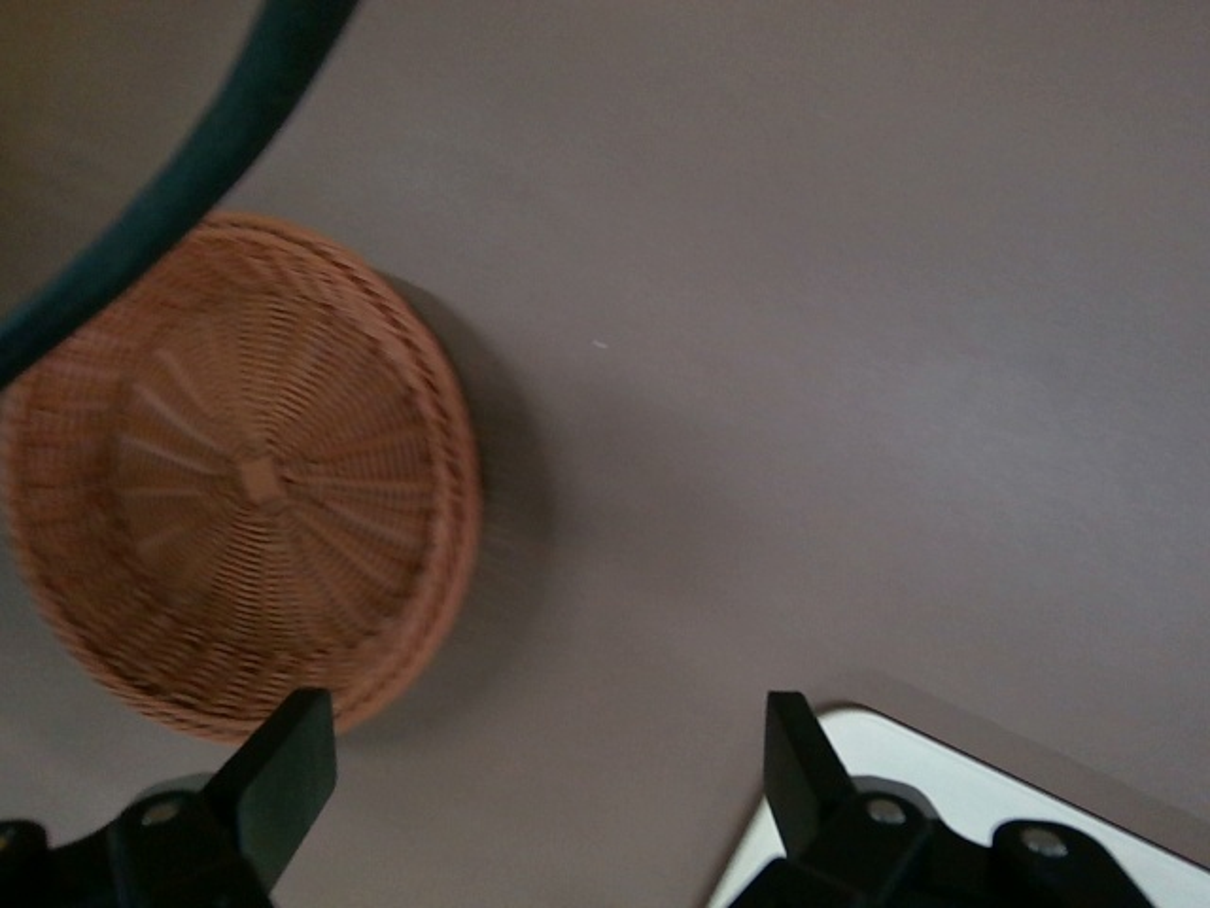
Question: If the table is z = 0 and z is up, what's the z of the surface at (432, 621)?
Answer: Its height is 6 cm.

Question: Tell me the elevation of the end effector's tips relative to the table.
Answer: I'd estimate 25 cm.

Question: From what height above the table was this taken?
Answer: The camera is at 40 cm.

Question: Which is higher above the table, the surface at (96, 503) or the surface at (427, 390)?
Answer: The surface at (427, 390) is higher.

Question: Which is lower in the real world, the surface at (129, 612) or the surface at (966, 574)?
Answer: The surface at (966, 574) is lower.

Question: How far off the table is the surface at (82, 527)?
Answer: It's 3 cm up.

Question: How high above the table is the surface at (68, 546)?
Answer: It's 4 cm up.

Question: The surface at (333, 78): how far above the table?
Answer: Its height is 0 cm.

